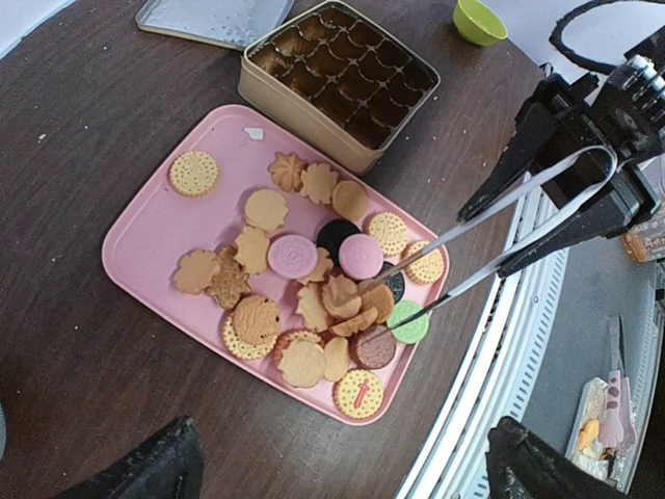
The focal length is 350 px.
Input: Which half of the frame is the worse place to drop a tool that must not touch the part of the pink tray at x=162, y=224, right or left?
Output: Left
Input: If something struck the pink tray at x=162, y=224 on its left as seen in the photo, would the pink tray at x=162, y=224 move toward the edge or the middle of the frame?
Output: The middle
